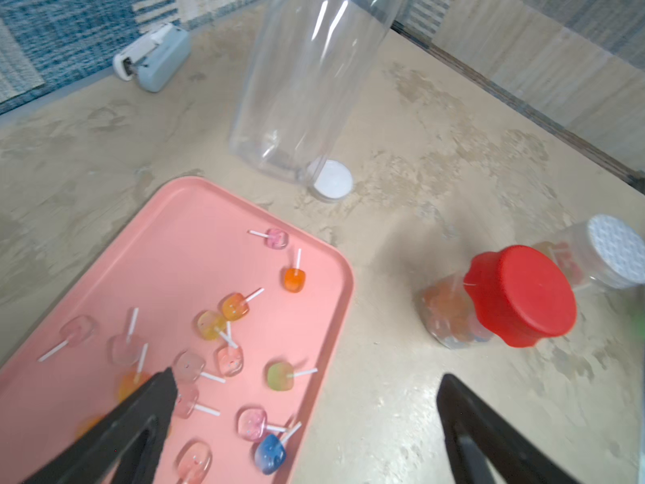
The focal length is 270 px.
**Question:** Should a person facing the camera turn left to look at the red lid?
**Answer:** Yes.

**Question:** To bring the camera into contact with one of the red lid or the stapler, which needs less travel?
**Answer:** The red lid.

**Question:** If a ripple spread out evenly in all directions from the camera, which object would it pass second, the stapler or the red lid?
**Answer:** The stapler.

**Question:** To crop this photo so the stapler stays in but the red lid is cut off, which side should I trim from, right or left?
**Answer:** Right.

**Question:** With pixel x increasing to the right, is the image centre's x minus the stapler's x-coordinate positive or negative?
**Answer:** Positive.

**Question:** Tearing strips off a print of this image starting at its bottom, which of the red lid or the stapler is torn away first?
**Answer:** The red lid.

